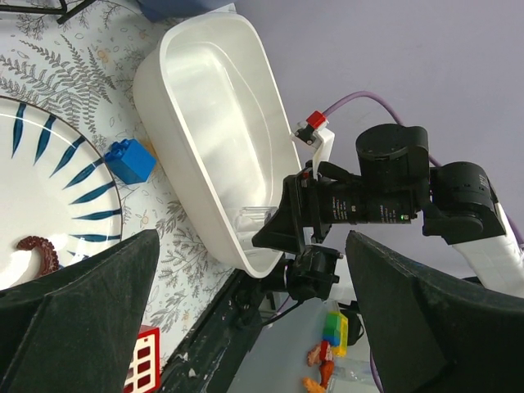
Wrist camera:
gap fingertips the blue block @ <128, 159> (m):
0.241
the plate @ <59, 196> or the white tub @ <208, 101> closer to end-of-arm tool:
plate
